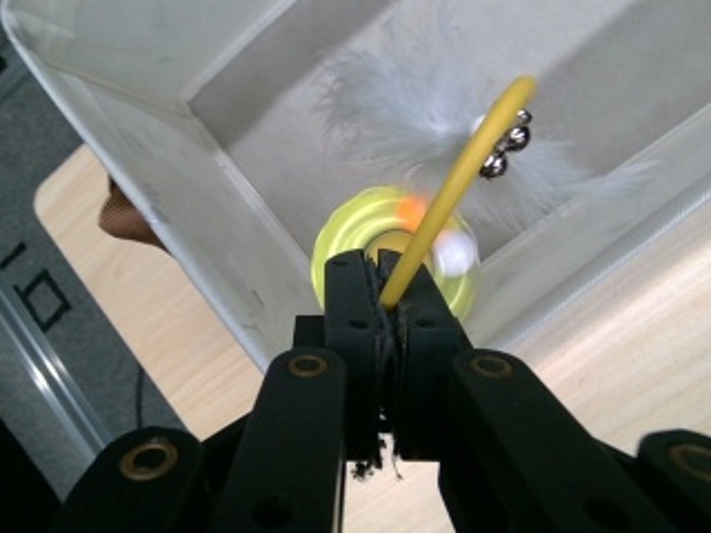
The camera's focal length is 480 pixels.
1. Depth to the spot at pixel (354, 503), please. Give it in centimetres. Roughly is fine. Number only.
42
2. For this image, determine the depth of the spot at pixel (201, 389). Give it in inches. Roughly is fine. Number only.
17
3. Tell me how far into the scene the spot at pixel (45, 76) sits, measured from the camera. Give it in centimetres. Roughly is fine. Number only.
22
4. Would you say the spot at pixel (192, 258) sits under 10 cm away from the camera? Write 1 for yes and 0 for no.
0
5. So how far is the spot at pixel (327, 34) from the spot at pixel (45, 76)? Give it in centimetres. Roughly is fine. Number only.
23
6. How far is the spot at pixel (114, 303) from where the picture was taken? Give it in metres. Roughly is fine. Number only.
0.44
